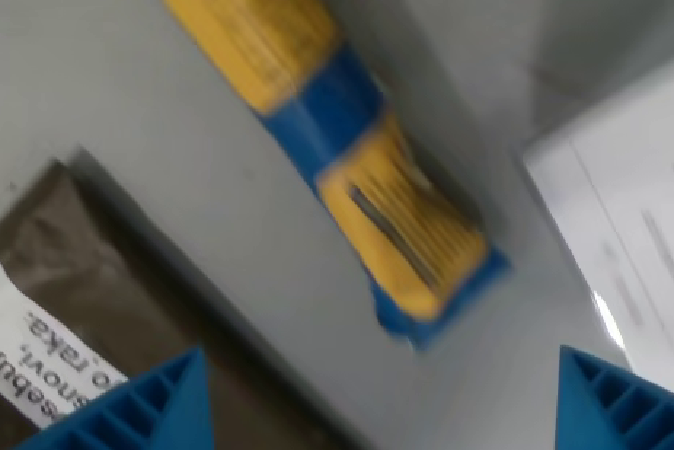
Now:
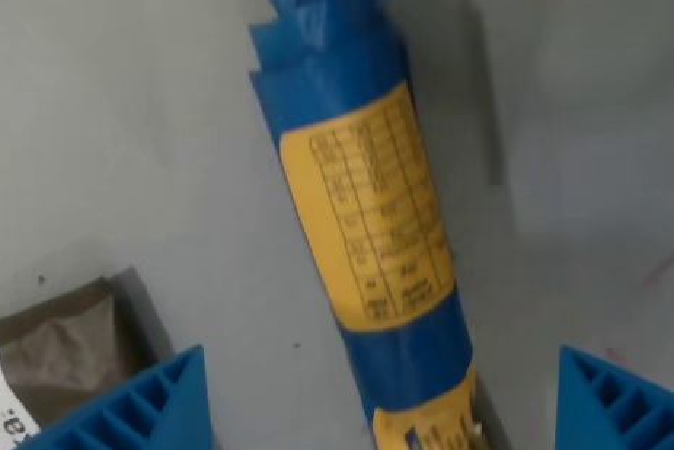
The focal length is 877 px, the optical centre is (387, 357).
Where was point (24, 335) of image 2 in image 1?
[13, 240]
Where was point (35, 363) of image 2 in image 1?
[31, 261]
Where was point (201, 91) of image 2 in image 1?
out of view
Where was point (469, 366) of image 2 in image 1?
[386, 113]
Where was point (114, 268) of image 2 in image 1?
[61, 149]
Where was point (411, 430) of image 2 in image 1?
[353, 188]
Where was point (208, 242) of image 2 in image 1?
[134, 98]
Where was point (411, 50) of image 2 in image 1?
out of view
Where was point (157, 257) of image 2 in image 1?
[97, 129]
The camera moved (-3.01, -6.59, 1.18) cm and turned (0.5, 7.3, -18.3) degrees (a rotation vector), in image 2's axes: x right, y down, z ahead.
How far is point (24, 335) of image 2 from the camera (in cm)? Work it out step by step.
Same point in image 1: (13, 240)
Lens distortion: small
Corrected for the turn = (13, 240) rotated by (-0.5, -7.3, 18.3) degrees = (-65, 104)
Disparity in y = 104 - 335 = -231 px
Pixels from centre = 104 - 357 = -253 px
Depth = (focal length · move down - pixels from centre · move ahead) / disparity = (877 · (-6.59) - (-253) · 1.18) / (-231) = (-5779.43 - (-298.54)) / (-231) = -5480.89 / (-231) = 23.7 cm
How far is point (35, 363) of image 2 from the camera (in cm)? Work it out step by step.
Same point in image 1: (31, 261)
Lens distortion: small
Corrected for the turn = (31, 261) rotated by (-0.5, -7.3, 18.3) degrees = (-53, 132)
Disparity in y = 132 - 363 = -231 px
Pixels from centre = 132 - 357 = -225 px
Depth = (focal length · move down - pixels from centre · move ahead) / disparity = (877 · (-6.59) - (-225) · 1.18) / (-231) = (-5779.43 - (-265.5)) / (-231) = -5513.93 / (-231) = 23.9 cm
